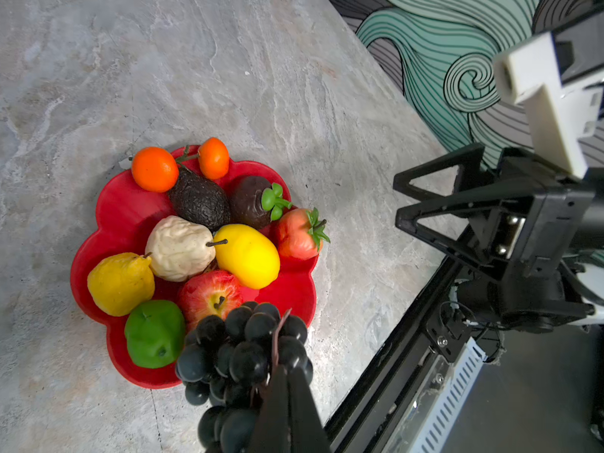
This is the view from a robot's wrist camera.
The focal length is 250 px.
Okay, the spot at (157,19) versus the spot at (483,24): which one's closer to the camera? Format: JSON
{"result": "spot at (157,19)"}

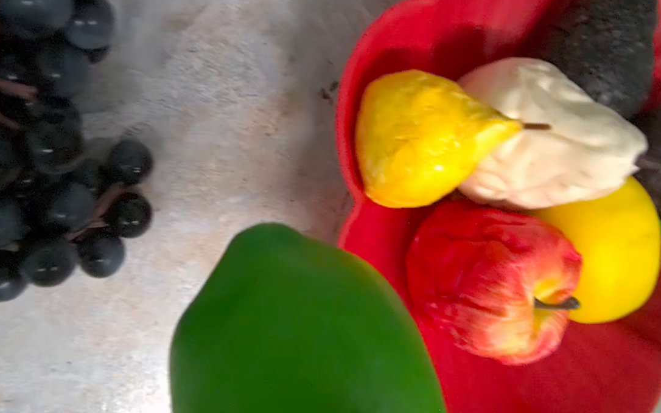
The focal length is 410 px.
Okay, the spot at (353,122) versus the spot at (329,92): which one's closer to the camera? Format: JSON
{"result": "spot at (353,122)"}

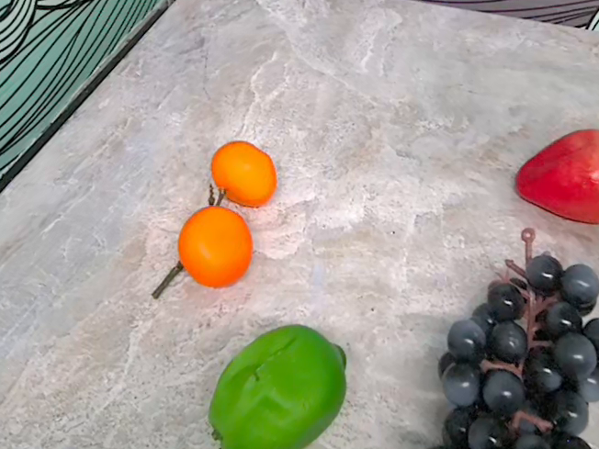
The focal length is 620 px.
Okay, the spot at (566,312) versus the spot at (441,17): which one's closer to the camera? Format: JSON
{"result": "spot at (566,312)"}

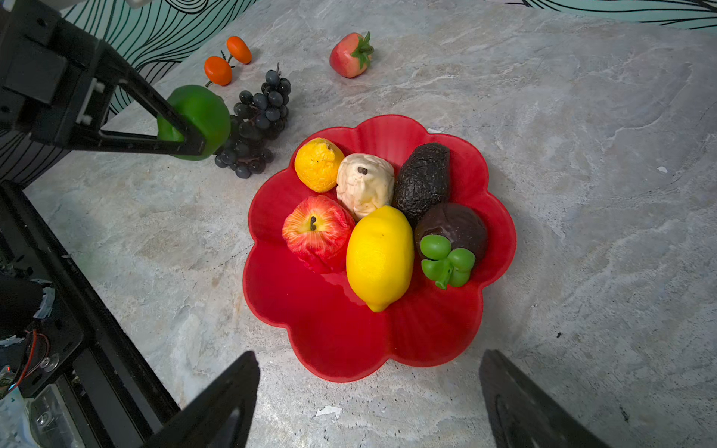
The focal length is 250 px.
Okay, the spot at (250,395) versus the spot at (483,327): which one's closer to the camera? Format: JSON
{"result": "spot at (250,395)"}

